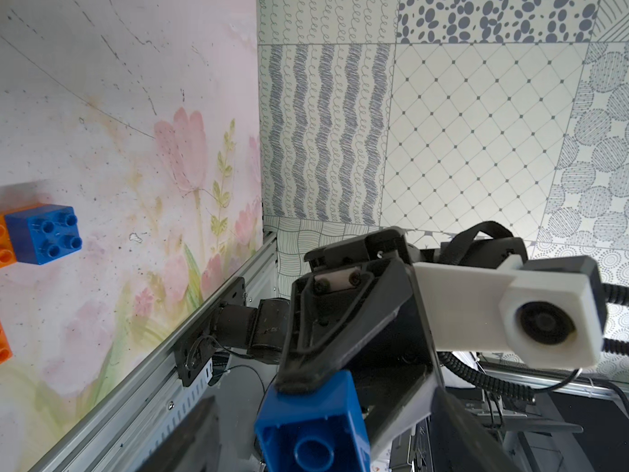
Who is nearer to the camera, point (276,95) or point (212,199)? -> point (212,199)
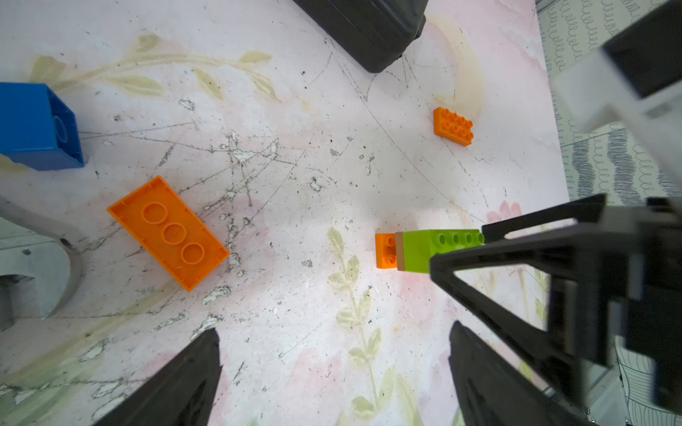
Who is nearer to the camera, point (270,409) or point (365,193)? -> point (270,409)
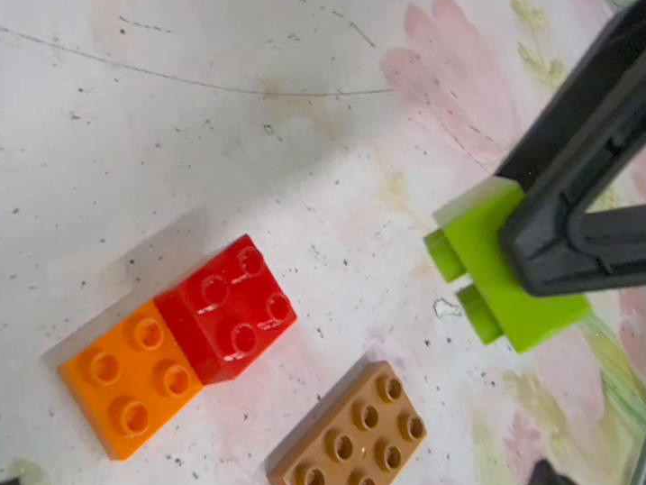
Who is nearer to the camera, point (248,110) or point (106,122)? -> point (106,122)
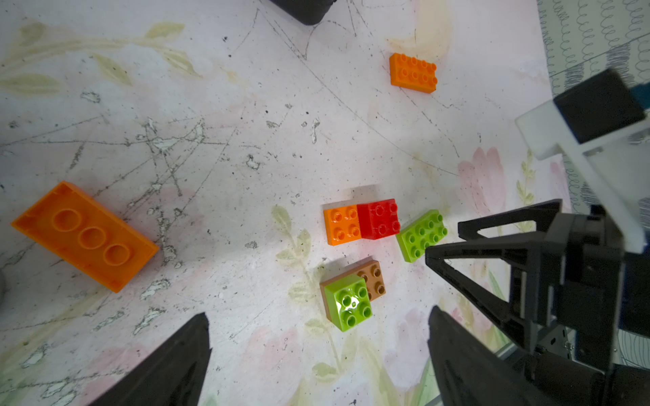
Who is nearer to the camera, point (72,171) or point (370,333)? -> point (72,171)
